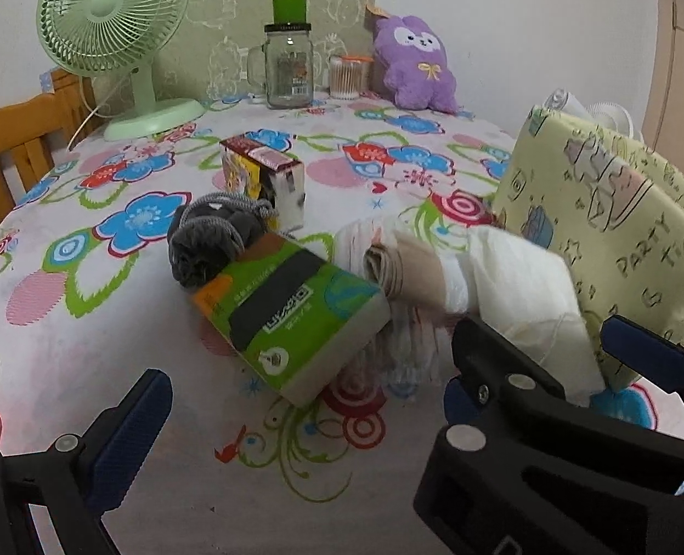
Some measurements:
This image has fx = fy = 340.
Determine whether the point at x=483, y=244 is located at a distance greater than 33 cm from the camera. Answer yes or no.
No

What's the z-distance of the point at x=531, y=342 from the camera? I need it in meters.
About 0.107 m

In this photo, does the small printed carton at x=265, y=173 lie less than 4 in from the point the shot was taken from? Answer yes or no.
No

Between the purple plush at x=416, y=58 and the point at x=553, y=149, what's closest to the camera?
The point at x=553, y=149

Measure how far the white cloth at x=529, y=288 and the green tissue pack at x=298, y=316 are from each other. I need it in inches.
About 3.7 in

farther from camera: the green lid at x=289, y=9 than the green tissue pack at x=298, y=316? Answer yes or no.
Yes

